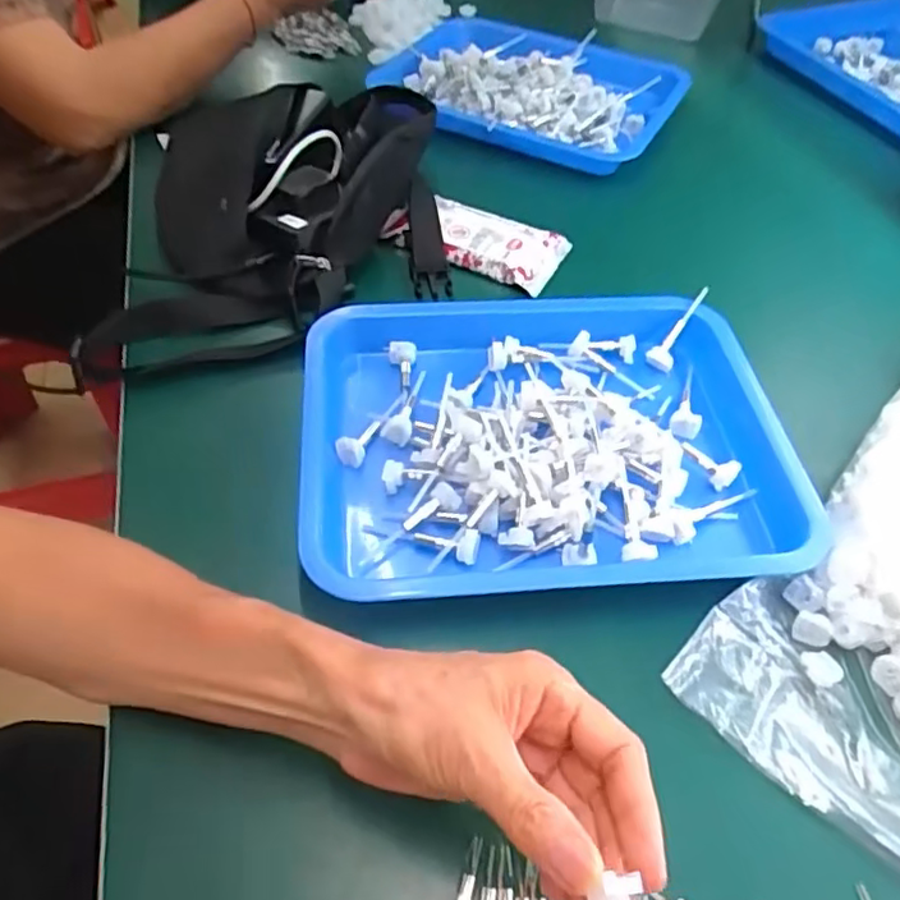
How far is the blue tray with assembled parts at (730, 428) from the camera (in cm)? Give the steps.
Edges: (299, 518), (822, 502)
Physical size ≈ 31.4 cm
Size in the image = √((822 − 299)² + (518 − 502)²) = 523 px
Focal length ≈ 740 px
Depth = focal length × physical size ÷ size in the image = 740 × 31.4 ÷ 523 = 44.4 cm
